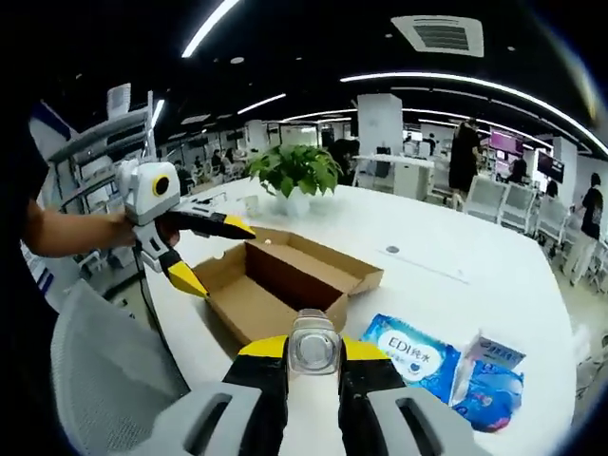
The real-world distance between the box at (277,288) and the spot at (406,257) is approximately 1.2 ft.
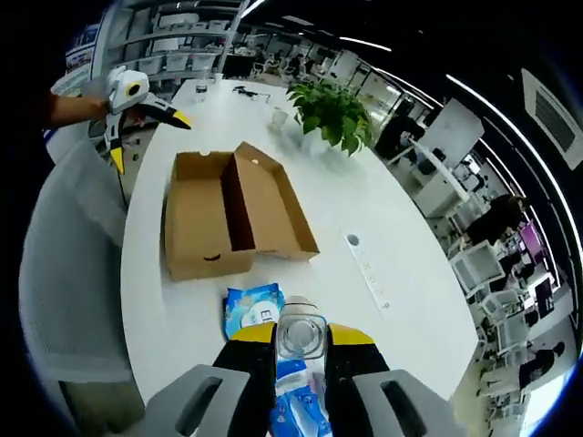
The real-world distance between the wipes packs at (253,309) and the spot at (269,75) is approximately 19.5 ft.
